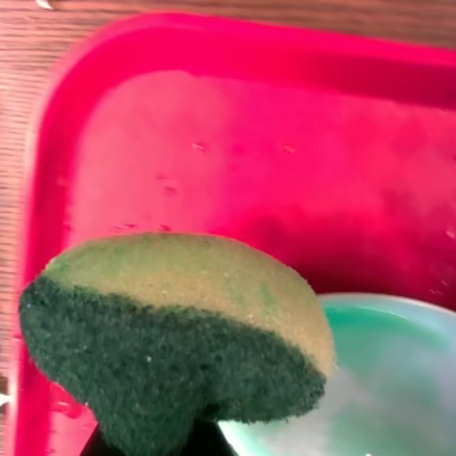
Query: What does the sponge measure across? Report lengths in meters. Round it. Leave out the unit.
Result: 0.05
